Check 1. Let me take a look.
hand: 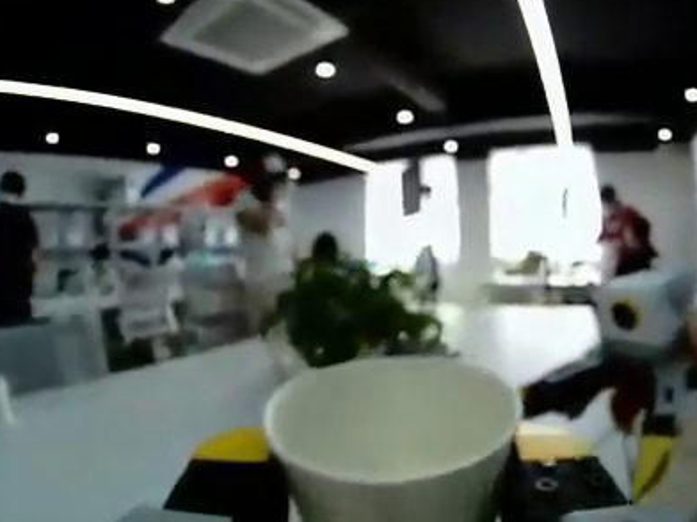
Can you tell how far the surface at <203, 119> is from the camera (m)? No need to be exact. 3.7 meters
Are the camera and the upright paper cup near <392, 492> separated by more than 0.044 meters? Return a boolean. True
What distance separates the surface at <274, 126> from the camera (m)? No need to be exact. 4.8 meters
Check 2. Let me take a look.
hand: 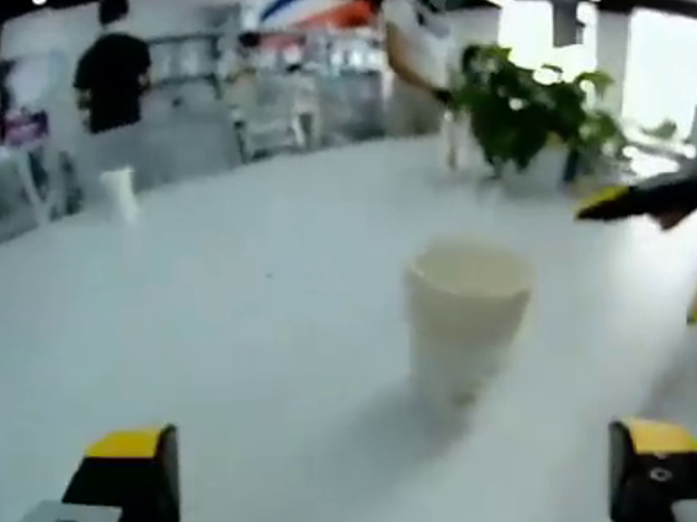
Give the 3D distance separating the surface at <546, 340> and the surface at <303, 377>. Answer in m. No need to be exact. 0.2 meters
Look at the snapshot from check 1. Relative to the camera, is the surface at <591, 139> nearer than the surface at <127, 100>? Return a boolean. False
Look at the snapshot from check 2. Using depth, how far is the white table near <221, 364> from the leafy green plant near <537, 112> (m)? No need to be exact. 0.6 meters
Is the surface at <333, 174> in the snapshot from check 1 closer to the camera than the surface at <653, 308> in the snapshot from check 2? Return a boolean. False
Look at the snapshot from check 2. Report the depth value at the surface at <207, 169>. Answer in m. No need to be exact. 0.9 meters
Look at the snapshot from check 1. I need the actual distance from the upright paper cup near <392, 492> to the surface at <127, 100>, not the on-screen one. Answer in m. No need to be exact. 3.9 meters
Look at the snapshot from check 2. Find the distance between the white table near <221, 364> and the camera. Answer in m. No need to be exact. 0.3 meters
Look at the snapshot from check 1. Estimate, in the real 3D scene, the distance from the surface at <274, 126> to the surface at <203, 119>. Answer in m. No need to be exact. 1.3 meters
